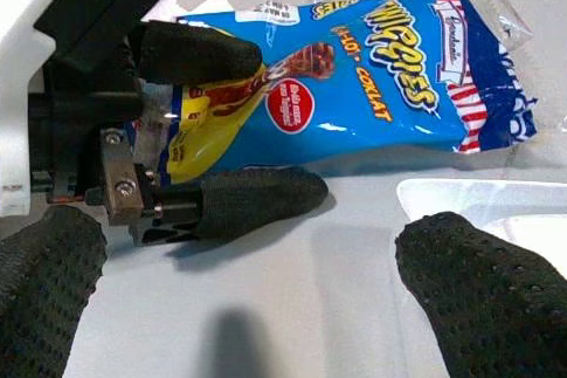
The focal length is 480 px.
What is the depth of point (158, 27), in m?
0.19
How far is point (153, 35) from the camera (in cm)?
18.5
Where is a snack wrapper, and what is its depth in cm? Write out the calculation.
Pixel: (406, 67)
Edges: (174, 90), (509, 57)
Span in pixels = sqrt((509 - 174)^2 + (90 - 57)^2) = 337 px
True span: about 13.2 cm
Distance from the camera = focal length * true span / span in pixels = 480 * 13.2 / 337 = 18.8 cm
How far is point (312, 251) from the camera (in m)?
0.17
